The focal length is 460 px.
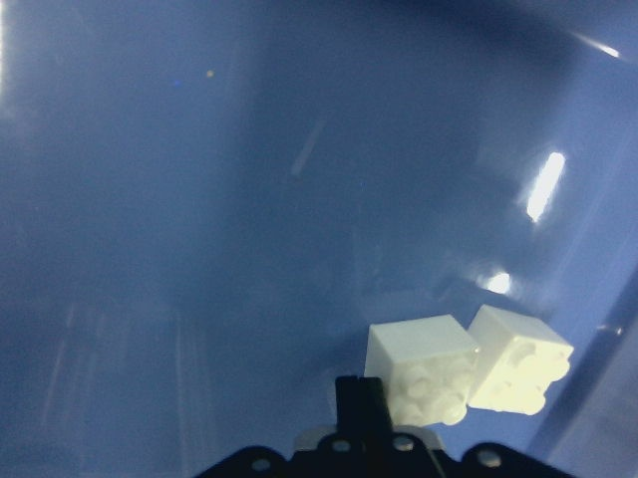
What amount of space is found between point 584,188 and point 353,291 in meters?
0.091

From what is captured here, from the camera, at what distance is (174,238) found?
12.5cm

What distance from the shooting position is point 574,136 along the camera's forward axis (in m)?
0.153

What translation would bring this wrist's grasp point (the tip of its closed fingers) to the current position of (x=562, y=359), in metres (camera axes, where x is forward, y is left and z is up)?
(0.006, -0.074, 0.015)

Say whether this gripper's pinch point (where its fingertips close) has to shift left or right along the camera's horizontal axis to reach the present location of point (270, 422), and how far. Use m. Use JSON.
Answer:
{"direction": "left", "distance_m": 0.031}

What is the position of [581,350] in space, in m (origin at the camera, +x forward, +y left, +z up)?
(0.207, -0.116, -0.049)

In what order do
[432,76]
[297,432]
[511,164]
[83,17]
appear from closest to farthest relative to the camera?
1. [83,17]
2. [432,76]
3. [511,164]
4. [297,432]

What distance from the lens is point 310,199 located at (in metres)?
0.133

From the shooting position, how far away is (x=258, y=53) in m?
0.112

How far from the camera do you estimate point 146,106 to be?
4.28 inches

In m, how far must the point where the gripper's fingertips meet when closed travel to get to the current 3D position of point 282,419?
0.028

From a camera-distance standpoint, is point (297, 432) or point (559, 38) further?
point (297, 432)

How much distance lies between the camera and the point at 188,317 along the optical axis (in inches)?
5.37

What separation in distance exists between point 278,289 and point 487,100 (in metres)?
0.085

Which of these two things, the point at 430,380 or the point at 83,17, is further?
the point at 430,380

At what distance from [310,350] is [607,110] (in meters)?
0.127

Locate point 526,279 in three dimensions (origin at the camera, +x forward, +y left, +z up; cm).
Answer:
(17.5, -7.8, -1.5)

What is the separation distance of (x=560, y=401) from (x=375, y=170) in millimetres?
161

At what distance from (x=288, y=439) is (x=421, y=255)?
85mm

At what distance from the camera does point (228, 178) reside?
0.402ft

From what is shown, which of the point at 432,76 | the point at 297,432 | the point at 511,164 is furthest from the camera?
the point at 297,432

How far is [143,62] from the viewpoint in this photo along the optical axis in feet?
0.344

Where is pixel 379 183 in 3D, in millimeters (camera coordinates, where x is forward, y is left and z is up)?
(138, -17, 17)

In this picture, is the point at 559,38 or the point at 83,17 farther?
the point at 559,38

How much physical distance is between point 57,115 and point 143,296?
0.051 meters

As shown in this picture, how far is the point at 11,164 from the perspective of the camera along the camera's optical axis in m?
0.105

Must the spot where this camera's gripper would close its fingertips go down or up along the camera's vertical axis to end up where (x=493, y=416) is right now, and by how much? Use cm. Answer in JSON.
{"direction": "down", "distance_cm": 2.1}
